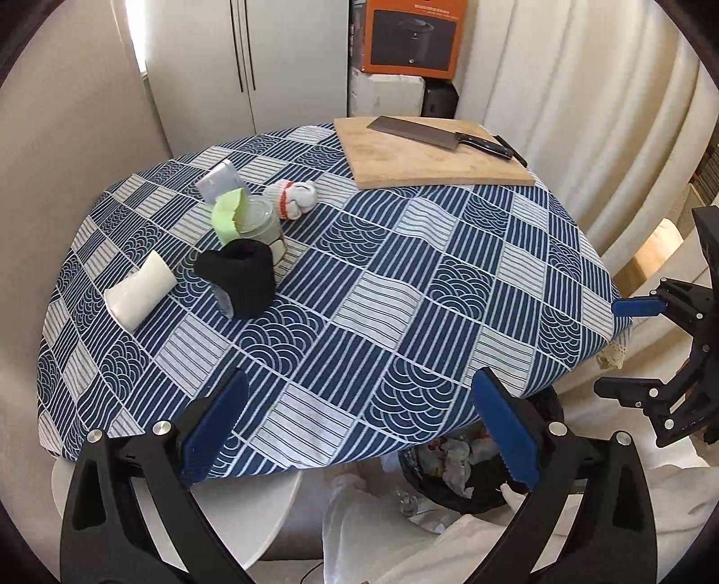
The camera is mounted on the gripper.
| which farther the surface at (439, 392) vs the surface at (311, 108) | The surface at (311, 108) |
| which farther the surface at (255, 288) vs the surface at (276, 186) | The surface at (276, 186) |
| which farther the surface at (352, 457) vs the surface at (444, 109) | The surface at (444, 109) |
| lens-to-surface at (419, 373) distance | 258 mm |
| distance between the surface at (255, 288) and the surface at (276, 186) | 146 mm |
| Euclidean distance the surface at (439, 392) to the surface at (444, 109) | 1399 mm |
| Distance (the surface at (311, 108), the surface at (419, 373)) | 1420 mm |
